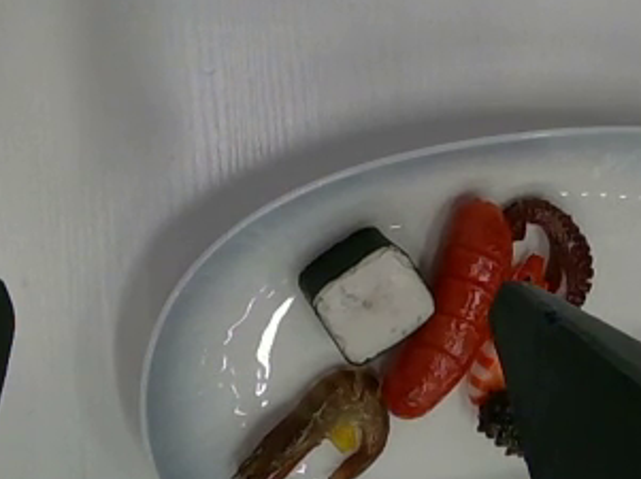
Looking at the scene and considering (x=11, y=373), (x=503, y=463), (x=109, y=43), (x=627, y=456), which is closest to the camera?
(x=627, y=456)

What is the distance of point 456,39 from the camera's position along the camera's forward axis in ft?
1.109

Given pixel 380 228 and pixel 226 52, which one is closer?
pixel 226 52

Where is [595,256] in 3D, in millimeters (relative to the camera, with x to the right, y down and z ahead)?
(121, 7, 374)

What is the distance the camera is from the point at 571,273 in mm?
357

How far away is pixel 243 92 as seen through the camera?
1.047 feet

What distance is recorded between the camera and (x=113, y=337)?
0.329 meters

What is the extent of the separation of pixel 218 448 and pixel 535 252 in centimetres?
15.5

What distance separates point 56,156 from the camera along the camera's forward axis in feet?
1.001

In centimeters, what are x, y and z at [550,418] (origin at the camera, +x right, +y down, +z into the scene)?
(3.4, 2.6, 12.6)

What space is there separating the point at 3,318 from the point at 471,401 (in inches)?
10.47

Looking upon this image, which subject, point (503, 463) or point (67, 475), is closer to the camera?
point (67, 475)

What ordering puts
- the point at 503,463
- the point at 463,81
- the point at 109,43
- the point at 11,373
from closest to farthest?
the point at 109,43 → the point at 11,373 → the point at 463,81 → the point at 503,463

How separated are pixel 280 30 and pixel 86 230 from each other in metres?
0.107

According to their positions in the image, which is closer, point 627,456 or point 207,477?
point 627,456

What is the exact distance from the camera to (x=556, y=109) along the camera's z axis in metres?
0.359

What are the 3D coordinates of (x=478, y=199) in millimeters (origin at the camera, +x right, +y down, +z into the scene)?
(64, -17, 345)

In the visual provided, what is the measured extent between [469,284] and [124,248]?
136mm

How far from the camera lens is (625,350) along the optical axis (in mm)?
111

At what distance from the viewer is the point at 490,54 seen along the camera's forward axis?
1.128 feet

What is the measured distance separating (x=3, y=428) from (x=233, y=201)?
0.129 m

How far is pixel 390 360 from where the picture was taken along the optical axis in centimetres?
34.9

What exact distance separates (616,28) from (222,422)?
0.233 meters
